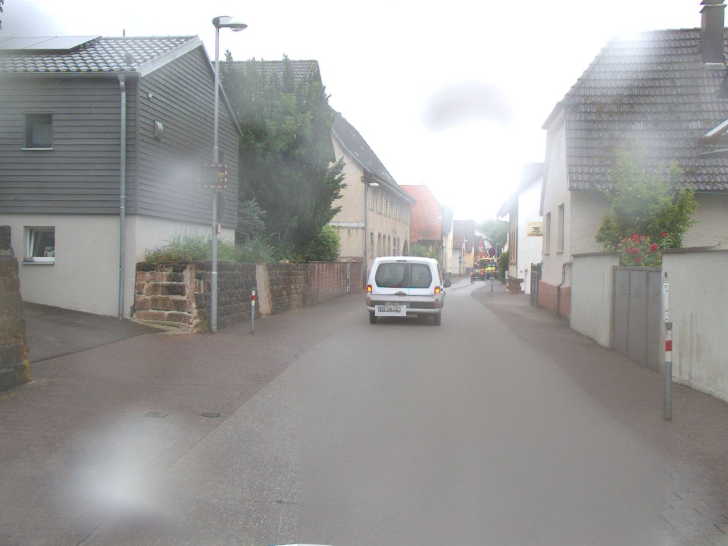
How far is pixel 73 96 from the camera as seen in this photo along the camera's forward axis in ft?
51.8

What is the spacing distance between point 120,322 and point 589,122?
1349 centimetres

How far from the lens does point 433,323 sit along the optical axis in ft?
52.4

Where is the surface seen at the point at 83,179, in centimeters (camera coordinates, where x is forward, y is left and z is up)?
(1580, 595, 191)

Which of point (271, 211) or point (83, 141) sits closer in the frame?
point (83, 141)

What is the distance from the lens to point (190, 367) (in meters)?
10.8

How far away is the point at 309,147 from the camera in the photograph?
2515 centimetres

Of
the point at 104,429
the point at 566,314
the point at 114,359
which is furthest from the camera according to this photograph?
the point at 566,314

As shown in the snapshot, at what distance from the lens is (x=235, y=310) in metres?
17.6

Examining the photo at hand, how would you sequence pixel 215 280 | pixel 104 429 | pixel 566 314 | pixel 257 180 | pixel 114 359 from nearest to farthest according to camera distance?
pixel 104 429 < pixel 114 359 < pixel 215 280 < pixel 566 314 < pixel 257 180

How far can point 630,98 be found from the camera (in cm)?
2084

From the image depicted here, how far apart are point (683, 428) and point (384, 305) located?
379 inches

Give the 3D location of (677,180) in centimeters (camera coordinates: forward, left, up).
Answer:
(1813, -785, 220)

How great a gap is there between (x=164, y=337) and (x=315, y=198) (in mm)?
11707

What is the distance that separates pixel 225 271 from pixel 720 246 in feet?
37.4

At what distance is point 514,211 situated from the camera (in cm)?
4334

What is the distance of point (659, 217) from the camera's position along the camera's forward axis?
16809 mm

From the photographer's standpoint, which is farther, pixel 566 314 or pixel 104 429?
pixel 566 314

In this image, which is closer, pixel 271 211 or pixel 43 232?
pixel 43 232

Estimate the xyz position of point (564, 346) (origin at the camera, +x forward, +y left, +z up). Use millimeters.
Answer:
(14614, -4025, -1414)

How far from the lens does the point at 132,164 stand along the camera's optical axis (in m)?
15.6

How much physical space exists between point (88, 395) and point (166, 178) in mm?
9524

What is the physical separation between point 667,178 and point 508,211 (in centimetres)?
3047
